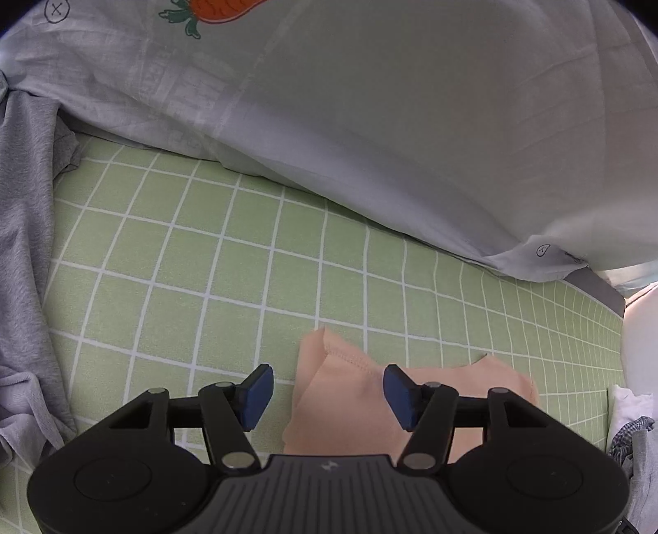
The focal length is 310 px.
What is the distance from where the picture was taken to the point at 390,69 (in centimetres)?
12.6

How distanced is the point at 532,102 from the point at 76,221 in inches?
11.82

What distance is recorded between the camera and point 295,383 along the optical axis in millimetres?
188

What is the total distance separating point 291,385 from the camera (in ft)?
0.616

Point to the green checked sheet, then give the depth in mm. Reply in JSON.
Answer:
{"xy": [247, 279], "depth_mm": 203}

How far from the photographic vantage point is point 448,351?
0.253 m

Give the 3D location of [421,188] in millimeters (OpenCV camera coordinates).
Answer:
(75, -90, 228)

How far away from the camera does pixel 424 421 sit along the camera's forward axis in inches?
2.98

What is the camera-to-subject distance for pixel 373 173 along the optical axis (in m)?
0.218

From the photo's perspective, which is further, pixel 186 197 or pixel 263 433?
pixel 186 197

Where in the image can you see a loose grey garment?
(25, 255)

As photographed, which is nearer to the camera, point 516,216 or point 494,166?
point 494,166

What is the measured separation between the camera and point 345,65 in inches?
5.13

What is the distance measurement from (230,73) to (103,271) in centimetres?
14.9

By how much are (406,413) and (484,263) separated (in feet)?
0.875

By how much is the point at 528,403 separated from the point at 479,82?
0.150 m

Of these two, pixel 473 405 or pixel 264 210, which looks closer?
pixel 473 405

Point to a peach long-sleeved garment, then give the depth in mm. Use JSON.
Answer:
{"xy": [341, 394], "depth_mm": 190}

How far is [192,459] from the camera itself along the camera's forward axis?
57 millimetres

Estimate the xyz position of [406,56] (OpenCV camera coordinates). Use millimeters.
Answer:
(39, -122, 114)
